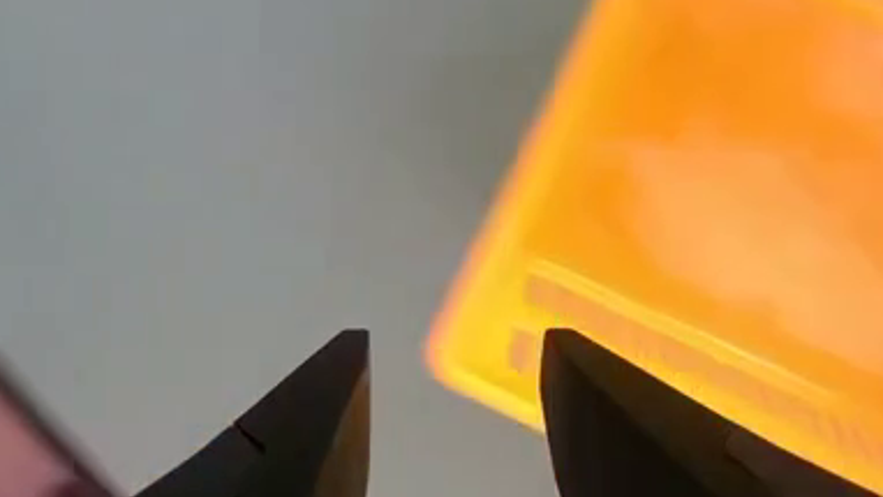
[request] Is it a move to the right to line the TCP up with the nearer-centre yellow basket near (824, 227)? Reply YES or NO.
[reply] YES
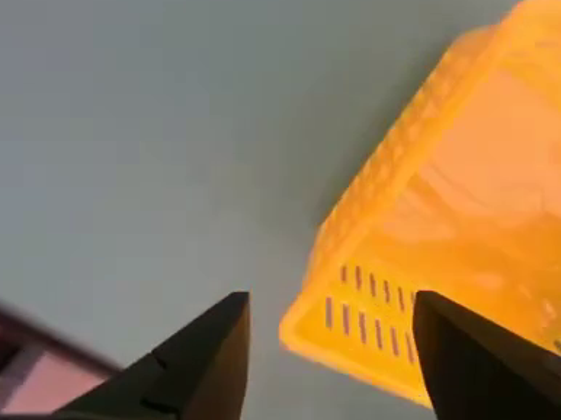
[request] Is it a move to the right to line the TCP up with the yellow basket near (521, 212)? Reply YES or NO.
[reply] YES
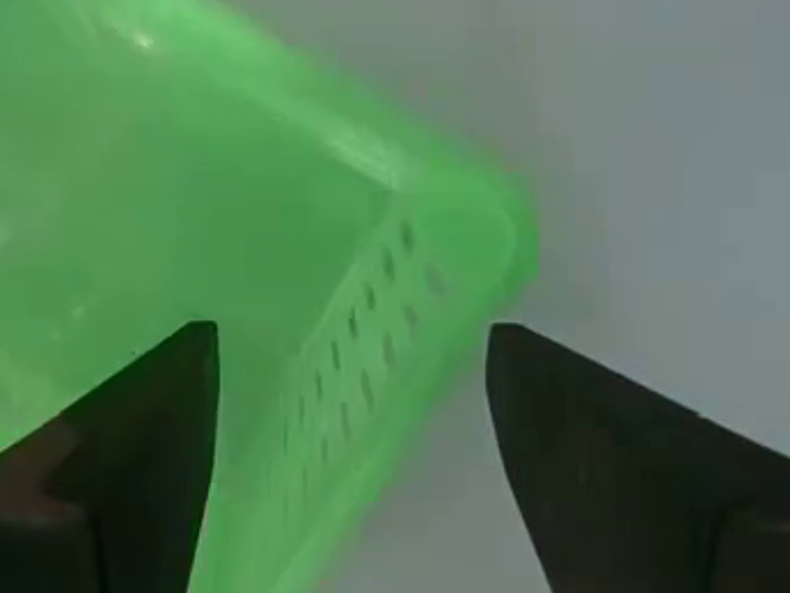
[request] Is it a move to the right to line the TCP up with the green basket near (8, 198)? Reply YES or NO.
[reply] NO
